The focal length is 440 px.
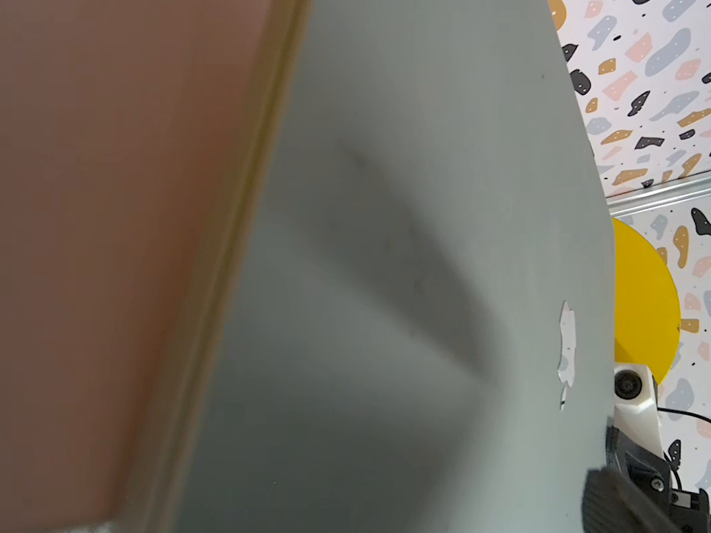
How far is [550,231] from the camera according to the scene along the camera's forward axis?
0.496ft

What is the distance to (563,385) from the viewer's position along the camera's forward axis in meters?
0.165

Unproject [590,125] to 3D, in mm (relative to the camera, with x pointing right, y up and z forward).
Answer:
(290, 163, 503)

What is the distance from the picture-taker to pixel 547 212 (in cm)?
14.7

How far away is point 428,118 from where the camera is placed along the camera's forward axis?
82 mm

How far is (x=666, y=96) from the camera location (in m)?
0.458

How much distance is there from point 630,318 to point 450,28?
14.71 inches

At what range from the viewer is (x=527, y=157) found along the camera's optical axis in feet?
0.427

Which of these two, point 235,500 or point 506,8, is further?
point 506,8

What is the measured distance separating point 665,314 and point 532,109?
0.319 meters

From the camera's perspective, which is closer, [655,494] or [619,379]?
[655,494]

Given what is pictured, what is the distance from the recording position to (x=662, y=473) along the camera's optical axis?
0.247 m

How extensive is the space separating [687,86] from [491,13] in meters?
0.500

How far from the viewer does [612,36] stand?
38.5 cm

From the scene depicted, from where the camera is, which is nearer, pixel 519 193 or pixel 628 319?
pixel 519 193

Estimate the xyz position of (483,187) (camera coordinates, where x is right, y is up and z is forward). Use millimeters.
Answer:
(31, 18, 104)
